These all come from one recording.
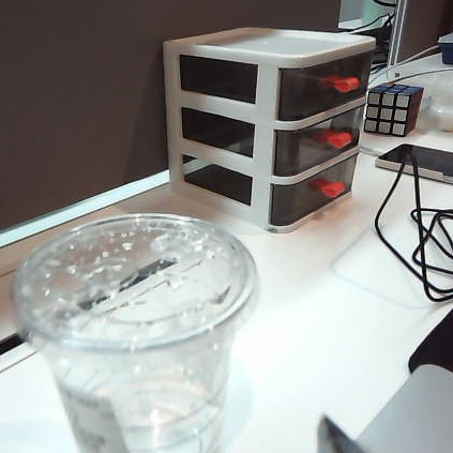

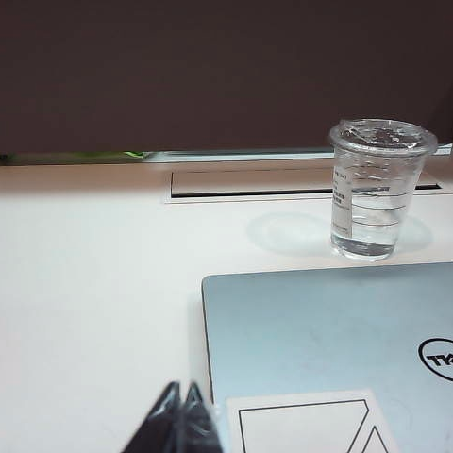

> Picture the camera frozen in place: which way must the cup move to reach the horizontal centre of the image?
Left.
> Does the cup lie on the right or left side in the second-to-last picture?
Left.
